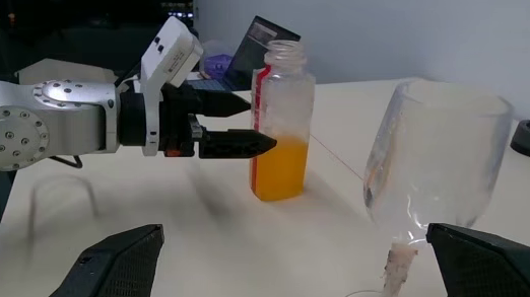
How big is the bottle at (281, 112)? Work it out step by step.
True span ≈ 15.9 cm
Opposite edges: (277, 199), (286, 40)
Apparent span = sqrt((286 - 277)^2 + (199 - 40)^2) = 159 px
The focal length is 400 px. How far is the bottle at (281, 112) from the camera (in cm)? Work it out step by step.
Distance = focal length * true span / apparent span = 400 * 15.9 / 159 = 40.0 cm
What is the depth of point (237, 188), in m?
0.445
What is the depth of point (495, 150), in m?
0.193
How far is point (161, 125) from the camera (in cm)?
35.2
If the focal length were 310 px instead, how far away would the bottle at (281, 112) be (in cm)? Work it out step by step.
Distance = focal length * true span / apparent span = 310 * 15.9 / 159 = 31.0 cm
